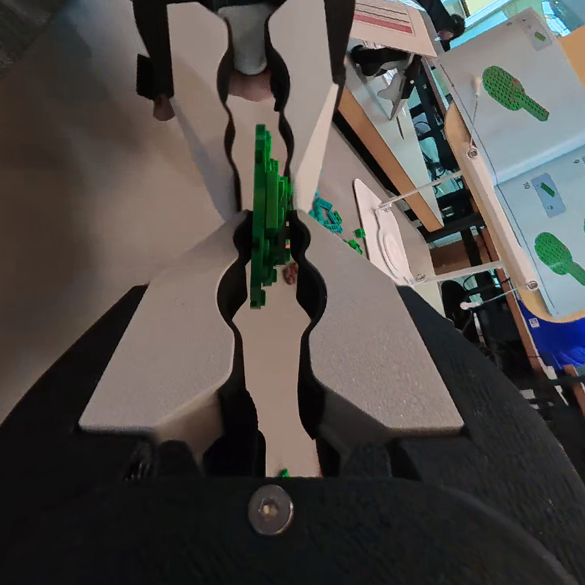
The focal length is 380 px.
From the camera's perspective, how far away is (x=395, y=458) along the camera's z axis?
67 mm

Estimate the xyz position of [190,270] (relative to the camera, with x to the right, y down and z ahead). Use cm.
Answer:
(-2.8, -0.7, 10.0)

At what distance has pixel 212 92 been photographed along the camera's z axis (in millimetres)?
146

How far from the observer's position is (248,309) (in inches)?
11.36

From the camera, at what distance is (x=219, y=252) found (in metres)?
0.106

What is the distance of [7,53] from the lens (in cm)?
87.2

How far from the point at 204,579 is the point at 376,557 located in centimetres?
2.0

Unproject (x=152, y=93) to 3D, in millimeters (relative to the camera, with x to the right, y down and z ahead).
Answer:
(-71, -101, 176)

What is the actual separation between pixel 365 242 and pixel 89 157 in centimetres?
39.8

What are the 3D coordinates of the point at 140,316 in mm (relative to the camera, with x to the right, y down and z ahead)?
(-35, 5, 85)

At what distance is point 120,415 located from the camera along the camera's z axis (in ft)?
0.222

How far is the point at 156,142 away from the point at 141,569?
26.2cm

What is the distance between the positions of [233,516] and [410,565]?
0.87 inches

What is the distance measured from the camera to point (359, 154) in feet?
2.163

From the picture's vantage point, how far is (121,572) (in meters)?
0.048

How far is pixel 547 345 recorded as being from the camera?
1.734 m
